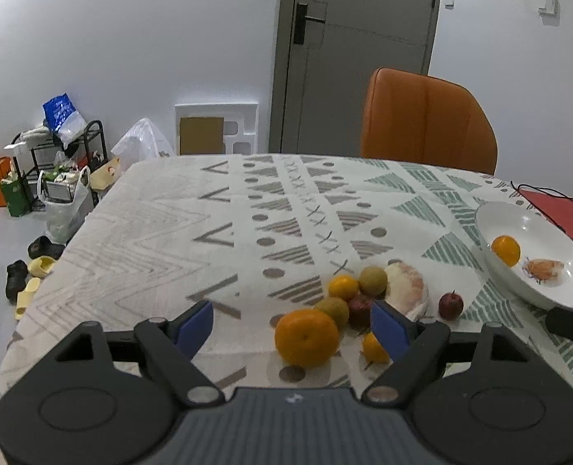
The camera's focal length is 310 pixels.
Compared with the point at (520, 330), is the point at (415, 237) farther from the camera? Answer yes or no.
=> Yes.
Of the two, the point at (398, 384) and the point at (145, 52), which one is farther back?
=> point at (145, 52)
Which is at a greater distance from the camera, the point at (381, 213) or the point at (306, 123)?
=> point at (306, 123)
